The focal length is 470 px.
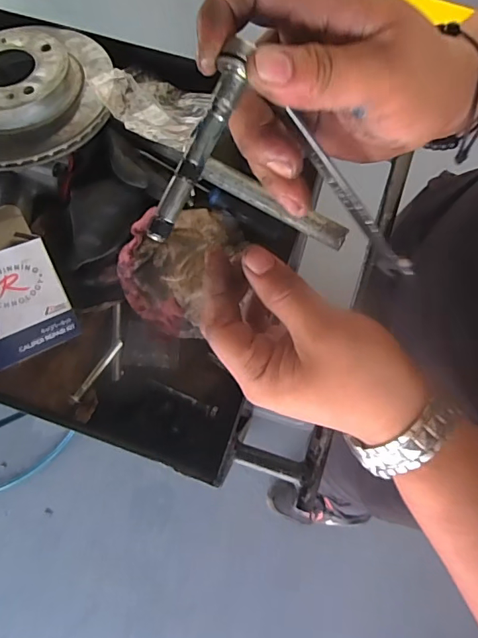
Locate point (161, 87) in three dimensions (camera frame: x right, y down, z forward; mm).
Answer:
(-97, -292, 570)

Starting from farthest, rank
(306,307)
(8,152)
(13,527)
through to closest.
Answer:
(13,527) > (8,152) > (306,307)

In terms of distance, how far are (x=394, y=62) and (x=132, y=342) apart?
413 mm

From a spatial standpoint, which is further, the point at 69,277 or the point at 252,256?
the point at 69,277

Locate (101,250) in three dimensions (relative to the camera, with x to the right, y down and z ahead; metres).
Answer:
(-0.147, -0.075, 0.494)

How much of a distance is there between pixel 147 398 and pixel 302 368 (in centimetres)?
31.4

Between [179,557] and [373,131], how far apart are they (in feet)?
4.457

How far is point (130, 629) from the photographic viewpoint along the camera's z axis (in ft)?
4.133

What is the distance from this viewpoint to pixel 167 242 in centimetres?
51.4

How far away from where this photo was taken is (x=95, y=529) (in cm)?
130.5

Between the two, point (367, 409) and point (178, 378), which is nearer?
point (367, 409)

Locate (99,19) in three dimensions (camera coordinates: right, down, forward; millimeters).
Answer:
(-522, -1125, 1678)

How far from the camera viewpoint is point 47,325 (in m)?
0.487

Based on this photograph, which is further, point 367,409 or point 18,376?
point 18,376

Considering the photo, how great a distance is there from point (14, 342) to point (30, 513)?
3.261 ft

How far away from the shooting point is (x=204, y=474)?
0.469m

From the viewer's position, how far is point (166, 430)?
49.6 cm

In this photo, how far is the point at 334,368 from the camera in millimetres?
230

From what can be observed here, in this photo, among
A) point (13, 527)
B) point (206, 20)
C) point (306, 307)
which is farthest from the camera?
point (13, 527)

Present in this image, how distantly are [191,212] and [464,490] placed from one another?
0.383 meters

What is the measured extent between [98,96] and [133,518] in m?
1.165

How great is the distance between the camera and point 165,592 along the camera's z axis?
1299 millimetres

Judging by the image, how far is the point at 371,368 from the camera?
232 mm
